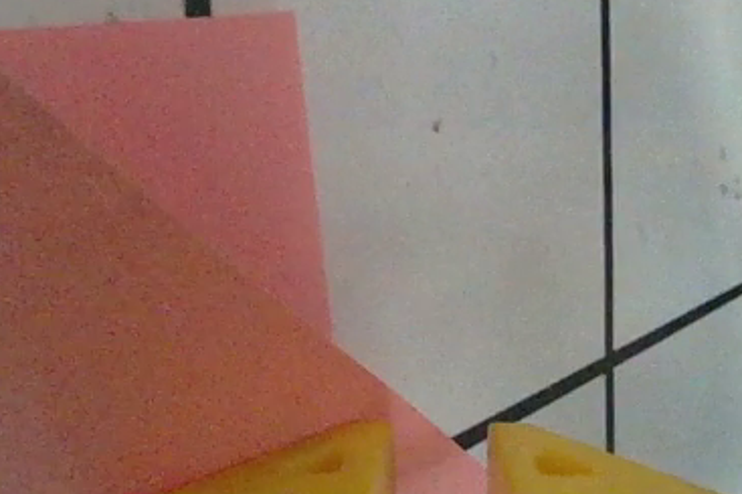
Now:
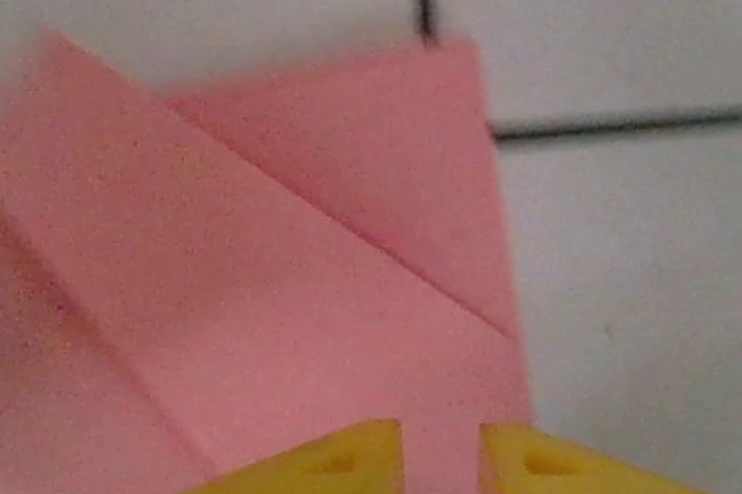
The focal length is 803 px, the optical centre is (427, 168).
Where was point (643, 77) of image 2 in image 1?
out of view
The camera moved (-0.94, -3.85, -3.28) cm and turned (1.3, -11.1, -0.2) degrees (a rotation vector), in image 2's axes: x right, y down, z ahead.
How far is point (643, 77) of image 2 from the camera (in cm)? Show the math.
Match in image 1: out of view, so can't triangulate
Depth ≈ 17.4 cm
